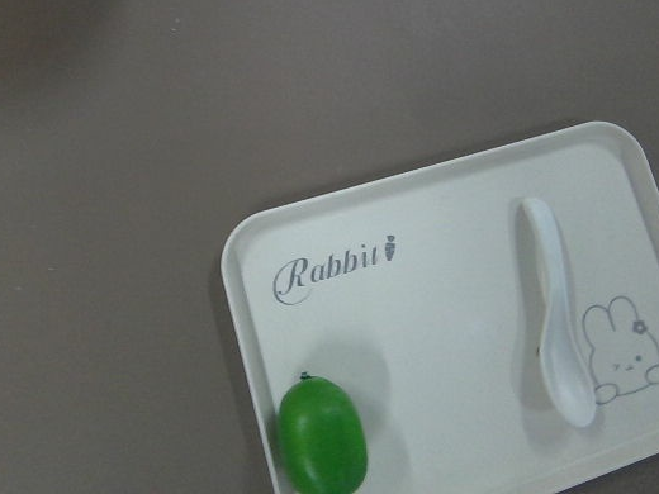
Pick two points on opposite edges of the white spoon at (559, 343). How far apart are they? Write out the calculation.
Real size ≈ 15.1 cm
Edge pixels: (527, 198), (578, 425)
Apparent size = √((578 − 527)² + (425 − 198)²) = 233 px
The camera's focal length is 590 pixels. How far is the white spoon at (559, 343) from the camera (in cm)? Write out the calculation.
Distance from the camera = focal length × real size / apparent size = 590 × 15.1 / 233 = 38.2 cm
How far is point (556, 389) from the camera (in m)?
0.38
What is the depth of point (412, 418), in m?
0.38
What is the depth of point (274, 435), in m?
0.36
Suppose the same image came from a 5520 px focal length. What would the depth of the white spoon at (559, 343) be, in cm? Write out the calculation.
Distance from the camera = focal length × real size / apparent size = 5520 × 15.1 / 233 = 357.7 cm
